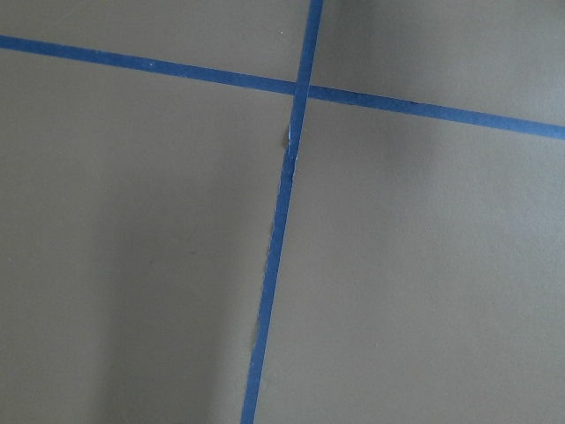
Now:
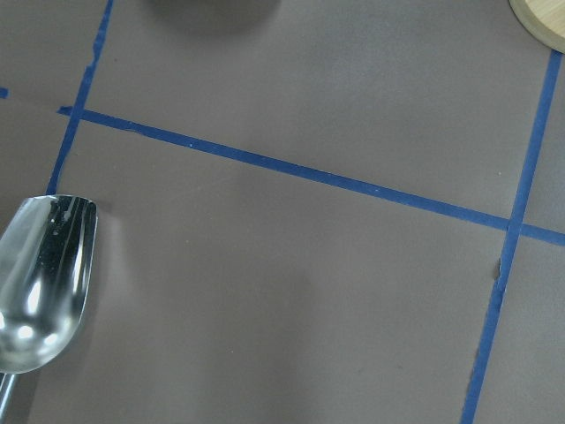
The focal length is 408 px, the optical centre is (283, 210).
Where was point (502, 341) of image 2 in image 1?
[297, 212]
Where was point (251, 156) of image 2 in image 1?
[7, 40]
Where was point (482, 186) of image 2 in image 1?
[264, 49]
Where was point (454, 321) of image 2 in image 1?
[245, 198]
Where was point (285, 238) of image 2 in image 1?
[54, 127]
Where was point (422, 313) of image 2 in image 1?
[211, 192]
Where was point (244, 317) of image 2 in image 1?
[19, 220]
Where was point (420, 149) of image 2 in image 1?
[195, 14]
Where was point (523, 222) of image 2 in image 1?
[311, 83]
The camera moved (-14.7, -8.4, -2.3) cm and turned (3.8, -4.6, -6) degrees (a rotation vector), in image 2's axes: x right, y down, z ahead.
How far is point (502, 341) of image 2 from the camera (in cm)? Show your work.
Match in image 1: (297, 212)
Lens distortion: small
With the camera's turn undone = (297, 212) rotated by (-3.8, 4.6, 6) degrees = (328, 242)
Parallax in x = 328 − 502 = -174 px
Pixels from centre = 328 − 283 = 45 px
Depth = (focal length × move right − pixels from centre × move ahead) ÷ parallax = (408 × (-14.7) − 45 × (-2.3)) ÷ (-174) = (-5997.6 − (-103.5)) ÷ (-174) = -5894.1 ÷ (-174) = 33.9 cm
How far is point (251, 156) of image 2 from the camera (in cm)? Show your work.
Match in image 1: (7, 40)
Lens distortion: small
With the camera's turn undone = (7, 40) rotated by (-3.8, 4.6, 6) degrees = (75, 54)
Parallax in x = 75 − 251 = -176 px
Pixels from centre = 75 − 283 = -208 px
Depth = (focal length × move right − pixels from centre × move ahead) ÷ parallax = (408 × (-14.7) − (-208) × (-2.3)) ÷ (-176) = (-5997.6 − 478.4) ÷ (-176) = -6476 ÷ (-176) = 36.8 cm
